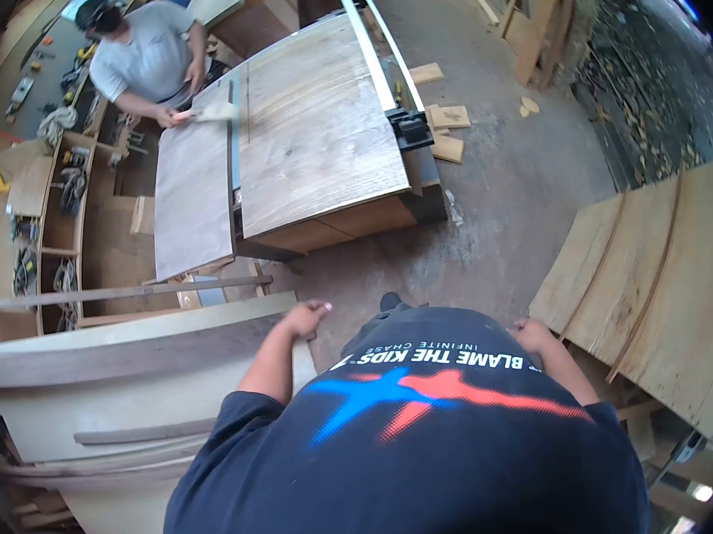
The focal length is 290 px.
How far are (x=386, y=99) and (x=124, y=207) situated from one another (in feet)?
6.373

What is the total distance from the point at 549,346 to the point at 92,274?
223.3 centimetres

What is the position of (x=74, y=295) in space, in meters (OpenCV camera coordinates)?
(-1.613, 0.149, 1.043)

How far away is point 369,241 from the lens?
5.041 ft

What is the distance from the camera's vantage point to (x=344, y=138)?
623 mm

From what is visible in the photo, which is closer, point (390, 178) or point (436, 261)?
point (390, 178)

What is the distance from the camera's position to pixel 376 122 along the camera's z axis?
1.970 feet

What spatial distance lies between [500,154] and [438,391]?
1426 mm

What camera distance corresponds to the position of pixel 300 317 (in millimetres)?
603

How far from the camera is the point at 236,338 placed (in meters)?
1.274

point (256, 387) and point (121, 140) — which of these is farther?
point (121, 140)

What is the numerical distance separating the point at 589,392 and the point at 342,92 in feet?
2.731

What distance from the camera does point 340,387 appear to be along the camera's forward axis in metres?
0.254

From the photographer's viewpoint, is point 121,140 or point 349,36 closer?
point 349,36

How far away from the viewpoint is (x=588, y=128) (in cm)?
109.1

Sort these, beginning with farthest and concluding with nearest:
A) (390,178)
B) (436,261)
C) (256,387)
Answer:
(436,261)
(390,178)
(256,387)

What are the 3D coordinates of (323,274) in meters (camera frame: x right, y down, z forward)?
(-0.188, 0.045, 1.622)

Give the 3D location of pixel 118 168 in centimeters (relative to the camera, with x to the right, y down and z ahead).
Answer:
(-189.7, -83.0, 162.5)

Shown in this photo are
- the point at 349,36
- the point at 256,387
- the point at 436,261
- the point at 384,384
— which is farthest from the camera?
the point at 436,261

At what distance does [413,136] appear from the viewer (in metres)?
0.574

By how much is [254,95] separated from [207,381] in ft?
4.122

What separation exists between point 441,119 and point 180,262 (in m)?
1.424

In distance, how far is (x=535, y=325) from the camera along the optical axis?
0.552 meters
